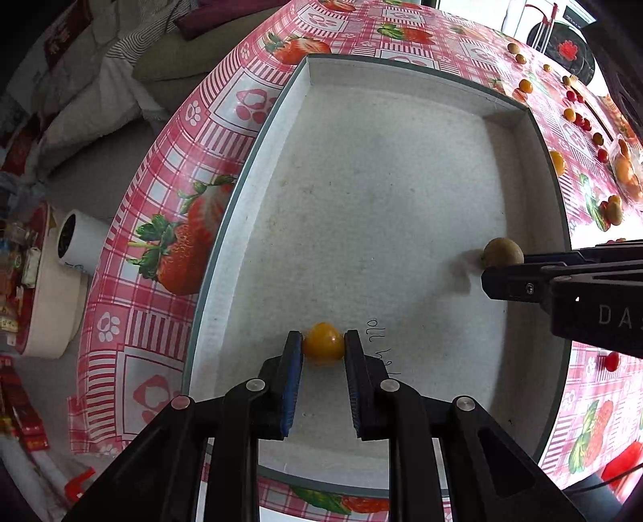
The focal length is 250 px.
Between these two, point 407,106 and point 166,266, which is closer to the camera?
point 166,266

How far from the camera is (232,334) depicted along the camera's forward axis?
13.8cm

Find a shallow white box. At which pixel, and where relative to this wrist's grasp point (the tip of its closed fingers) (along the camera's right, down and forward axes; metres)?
(402,80), offset (0.069, -0.203, 0.029)

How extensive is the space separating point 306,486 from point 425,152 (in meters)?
0.218

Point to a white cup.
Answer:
(80,241)

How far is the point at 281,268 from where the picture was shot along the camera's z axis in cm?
14.4

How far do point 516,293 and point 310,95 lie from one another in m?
0.216

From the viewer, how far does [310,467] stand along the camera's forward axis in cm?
10.3

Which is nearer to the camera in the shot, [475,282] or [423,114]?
[475,282]

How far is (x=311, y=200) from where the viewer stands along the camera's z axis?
15.2cm

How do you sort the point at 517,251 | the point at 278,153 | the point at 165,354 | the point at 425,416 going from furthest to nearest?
the point at 278,153 > the point at 165,354 > the point at 517,251 > the point at 425,416

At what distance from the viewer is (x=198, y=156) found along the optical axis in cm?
14.6

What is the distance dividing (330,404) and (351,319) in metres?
0.049

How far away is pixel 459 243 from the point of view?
13.7 centimetres

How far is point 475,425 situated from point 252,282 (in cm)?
13.2

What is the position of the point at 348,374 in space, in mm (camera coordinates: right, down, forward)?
(10, 43, 100)

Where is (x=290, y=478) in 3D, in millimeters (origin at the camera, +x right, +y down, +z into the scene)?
(-16, 98, 89)

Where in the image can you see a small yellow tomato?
(324,343)

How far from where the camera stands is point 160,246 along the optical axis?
133 mm

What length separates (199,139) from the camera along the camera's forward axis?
144 millimetres
